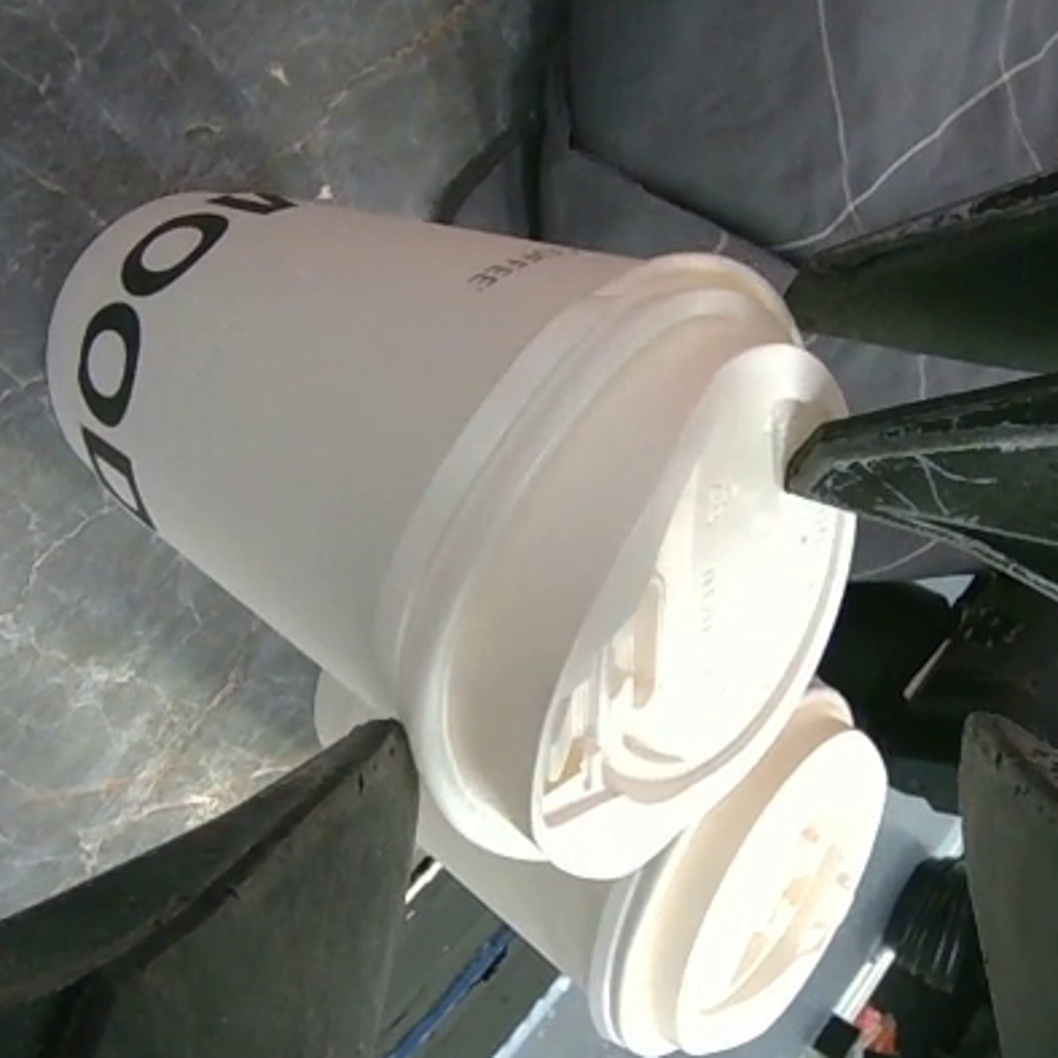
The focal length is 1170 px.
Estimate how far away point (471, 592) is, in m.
0.14
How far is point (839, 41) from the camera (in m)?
0.28
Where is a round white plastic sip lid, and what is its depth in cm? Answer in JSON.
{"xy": [723, 917], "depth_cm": 23.2}
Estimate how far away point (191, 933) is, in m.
0.08
